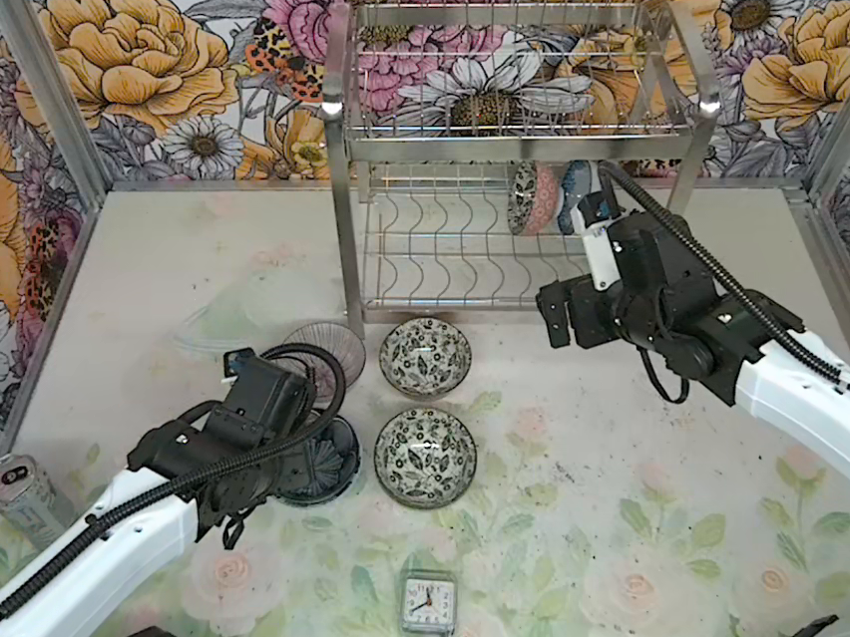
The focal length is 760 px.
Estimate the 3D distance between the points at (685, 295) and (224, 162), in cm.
83.7
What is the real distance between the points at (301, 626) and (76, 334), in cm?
50.9
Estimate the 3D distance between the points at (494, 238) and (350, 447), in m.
0.391
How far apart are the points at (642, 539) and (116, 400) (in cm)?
67.2
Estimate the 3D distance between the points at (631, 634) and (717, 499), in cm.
19.9
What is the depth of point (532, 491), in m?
0.908
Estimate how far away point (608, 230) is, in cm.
65.4
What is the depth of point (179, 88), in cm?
112.0
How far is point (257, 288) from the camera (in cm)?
110.9
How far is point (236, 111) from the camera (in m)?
1.154
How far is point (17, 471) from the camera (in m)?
0.768
